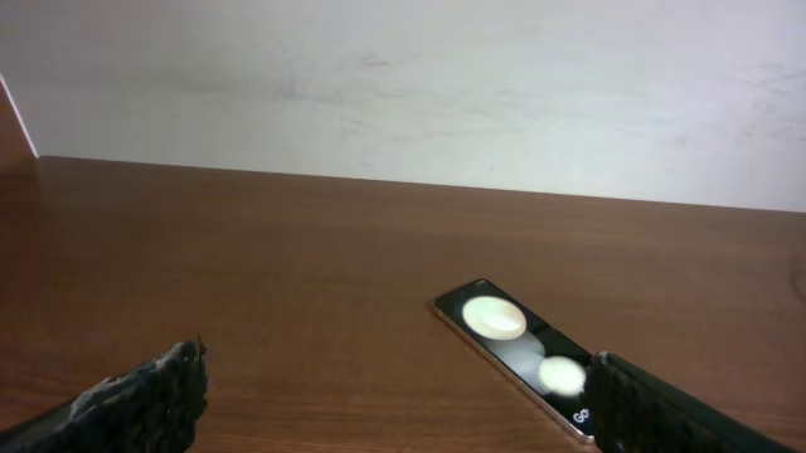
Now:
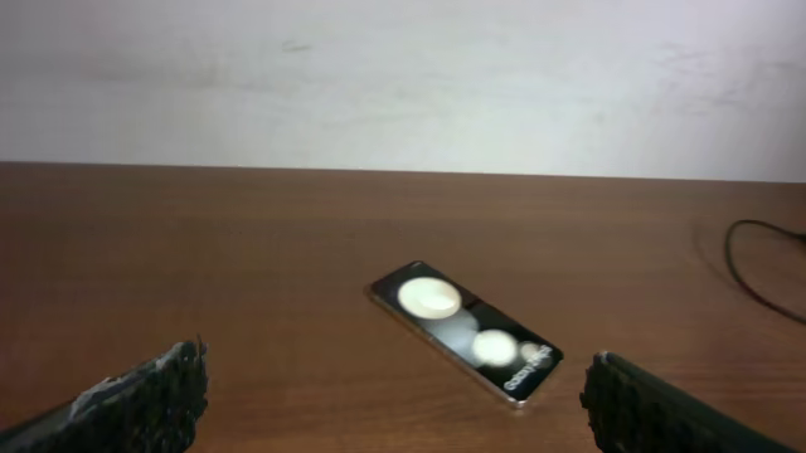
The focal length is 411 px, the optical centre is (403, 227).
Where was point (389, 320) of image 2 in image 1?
[452, 336]
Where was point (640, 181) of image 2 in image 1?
[724, 210]
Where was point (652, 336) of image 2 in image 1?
[740, 382]
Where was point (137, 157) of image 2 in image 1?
[220, 162]
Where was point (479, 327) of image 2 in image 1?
[545, 353]
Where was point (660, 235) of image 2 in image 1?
[748, 271]
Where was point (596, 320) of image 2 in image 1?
[673, 357]
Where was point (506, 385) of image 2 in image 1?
[575, 417]
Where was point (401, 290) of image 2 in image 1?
[465, 307]
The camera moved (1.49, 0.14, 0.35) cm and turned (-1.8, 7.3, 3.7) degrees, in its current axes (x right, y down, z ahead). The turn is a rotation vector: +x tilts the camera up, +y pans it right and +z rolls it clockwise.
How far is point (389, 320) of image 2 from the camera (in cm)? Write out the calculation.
Match in image 1: (452, 336)
Lens distortion: small
With the camera's turn undone = (452, 336) rotated by (1.8, -7.3, -3.7) degrees = (406, 320)
Parallax in x = 406 - 389 = 17 px
Pixels from centre = 406 - 403 = 3 px
Depth = (focal length × move right - pixels from centre × move ahead) / parallax = (411 × 1.49 - 3 × 0.35) / 17 = (612.39 - 1.05) / 17 = 611.34 / 17 = 36.0 cm
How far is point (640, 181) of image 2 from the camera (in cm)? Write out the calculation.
Match in image 1: (724, 210)
Lens distortion: small
With the camera's turn undone = (724, 210) rotated by (1.8, -7.3, -3.7) degrees = (646, 182)
Parallax in x = 646 - 640 = 6 px, too small to triangulate
Depth by eye ≈ 67.9 cm
